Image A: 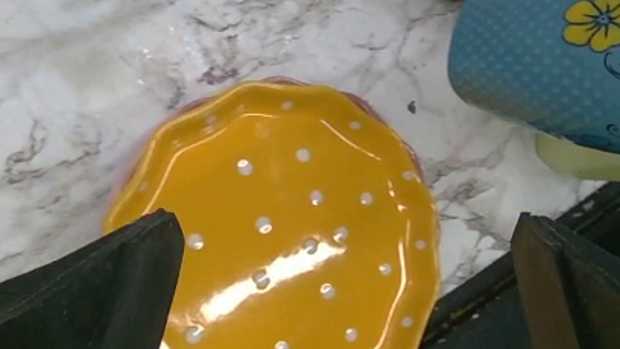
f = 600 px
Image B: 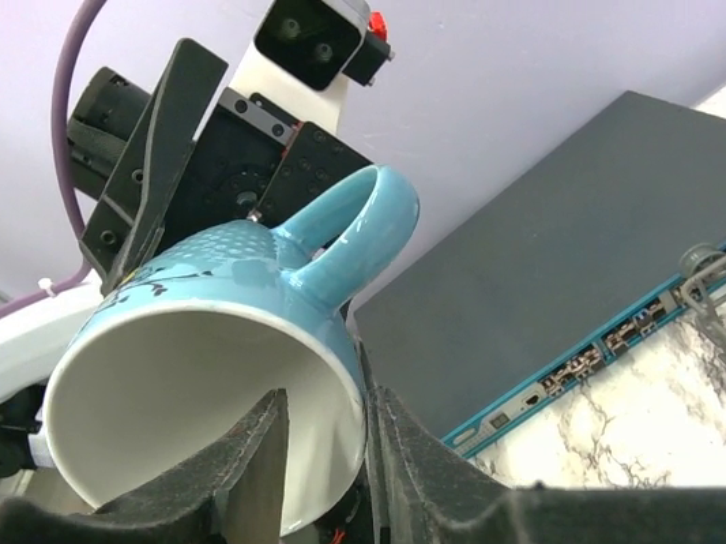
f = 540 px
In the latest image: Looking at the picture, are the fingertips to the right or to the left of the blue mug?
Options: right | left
right
